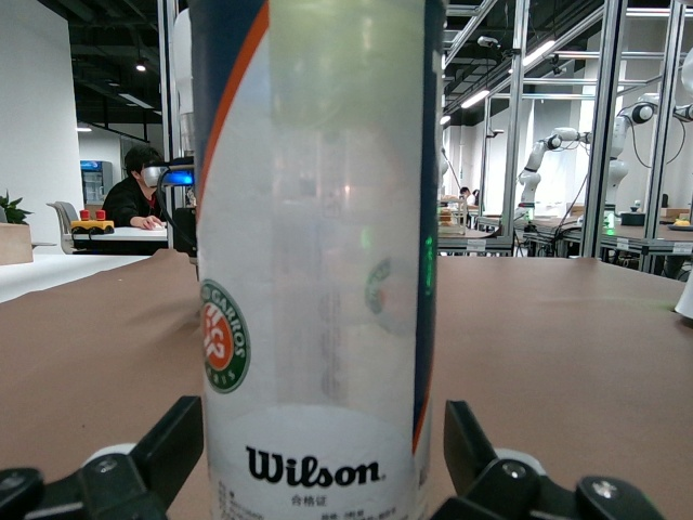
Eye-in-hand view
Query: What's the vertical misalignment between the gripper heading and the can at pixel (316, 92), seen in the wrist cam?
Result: Up 10.6 centimetres.
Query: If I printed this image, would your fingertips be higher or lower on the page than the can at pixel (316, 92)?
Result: Lower.
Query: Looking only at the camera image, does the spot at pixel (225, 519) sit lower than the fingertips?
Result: Yes.
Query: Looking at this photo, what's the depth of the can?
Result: Roughly 9.1 centimetres.
